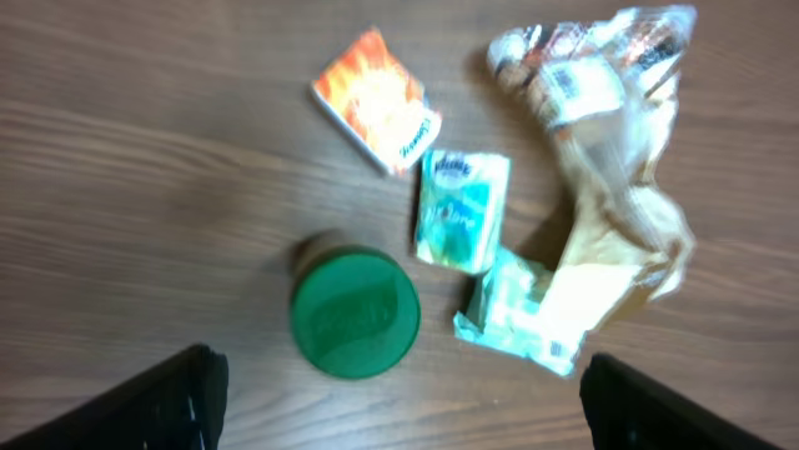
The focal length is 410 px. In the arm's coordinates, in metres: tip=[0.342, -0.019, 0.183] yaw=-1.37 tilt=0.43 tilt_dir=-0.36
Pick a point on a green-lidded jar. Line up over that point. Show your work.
Green-lidded jar: at (356, 311)
Spot straight below the gripper: (347, 274)
Error right in the image: about 0.004 m
Error up in the image: about -0.019 m
Image right, in the arm's axes = (cos(yaw), sin(yaw)) = (cos(-1.37), sin(-1.37)) = (0.199, -0.980)
Image up, in the arm's axes = (-sin(yaw), cos(yaw)) = (0.980, 0.199)
Move = error right * image right + error up * image up = 0.004 * (0.199, -0.980) + (-0.019) * (0.980, 0.199) = (-0.018, -0.008) m
New position = tip + move = (0.342, -0.019) + (-0.018, -0.008) = (0.324, -0.027) m
Distance to move = sqrt((-0.018)^2 + (-0.008)^2) = 0.01970 m
Lined up before moving (within 0.02 m)? 0.01970 < 0.02, so yes
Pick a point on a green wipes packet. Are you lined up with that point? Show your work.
Green wipes packet: at (465, 176)
Spot straight below the gripper: (347, 274)
Error right in the image: about 0.076 m
Error up in the image: about 0.050 m
Image right, in the arm's axes = (cos(yaw), sin(yaw)) = (cos(-1.37), sin(-1.37)) = (0.199, -0.980)
Image up, in the arm's axes = (-sin(yaw), cos(yaw)) = (0.980, 0.199)
Move = error right * image right + error up * image up = 0.076 * (0.199, -0.980) + 0.050 * (0.980, 0.199) = (0.064, -0.065) m
New position = tip + move = (0.342, -0.019) + (0.064, -0.065) = (0.406, -0.084) m
Distance to move = sqrt(0.064^2 + (-0.065)^2) = 0.091 m
Lined up (within 0.02 m)? 0.091 >= 0.02, so no
